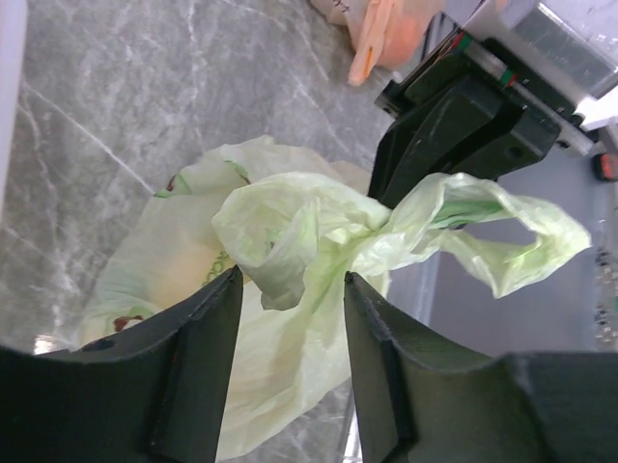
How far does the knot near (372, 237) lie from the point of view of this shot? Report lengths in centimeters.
Around 20 centimeters.
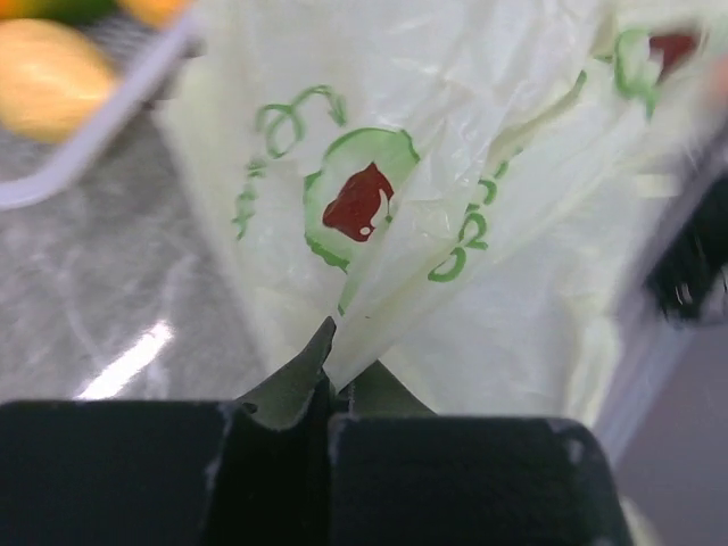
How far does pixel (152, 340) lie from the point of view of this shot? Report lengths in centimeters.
Around 32 centimeters.
